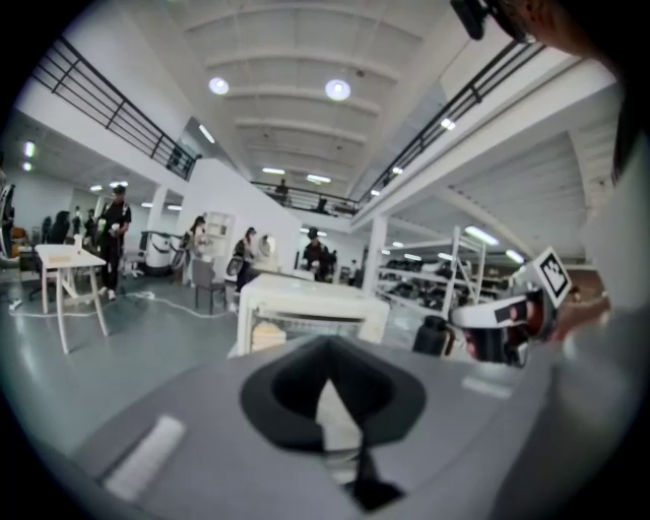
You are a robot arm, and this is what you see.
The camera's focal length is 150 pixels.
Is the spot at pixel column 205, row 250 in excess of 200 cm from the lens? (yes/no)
Yes.
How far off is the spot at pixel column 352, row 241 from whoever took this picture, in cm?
576.1 cm.
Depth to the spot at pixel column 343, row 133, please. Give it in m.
4.340 m.
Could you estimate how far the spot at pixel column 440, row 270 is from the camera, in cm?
154.0 cm.
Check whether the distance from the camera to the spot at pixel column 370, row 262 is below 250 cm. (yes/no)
No.
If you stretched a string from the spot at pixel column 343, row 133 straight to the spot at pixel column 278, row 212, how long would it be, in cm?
365.6 cm.
